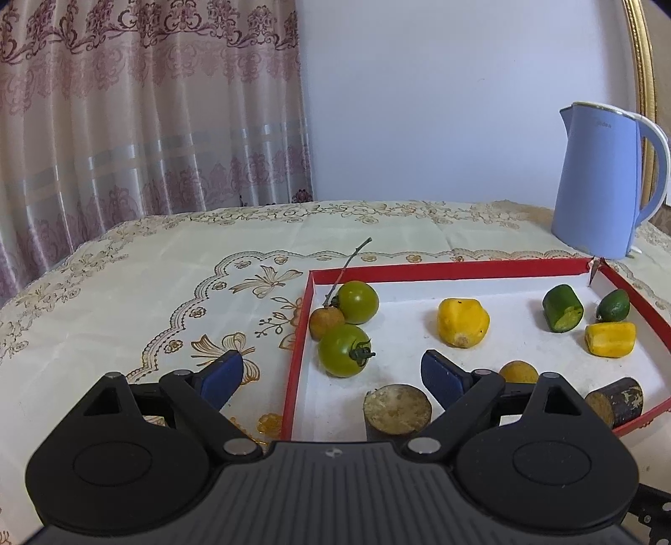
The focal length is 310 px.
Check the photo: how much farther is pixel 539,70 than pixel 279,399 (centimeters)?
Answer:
about 50.1 cm
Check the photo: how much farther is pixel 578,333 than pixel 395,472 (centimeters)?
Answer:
about 16.3 cm
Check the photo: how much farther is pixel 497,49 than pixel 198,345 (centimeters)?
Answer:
about 50.1 cm
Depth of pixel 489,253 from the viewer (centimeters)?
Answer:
about 36.2 cm
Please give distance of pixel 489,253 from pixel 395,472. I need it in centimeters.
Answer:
about 36.9 cm
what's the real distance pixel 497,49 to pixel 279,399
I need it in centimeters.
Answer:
about 118.2 cm
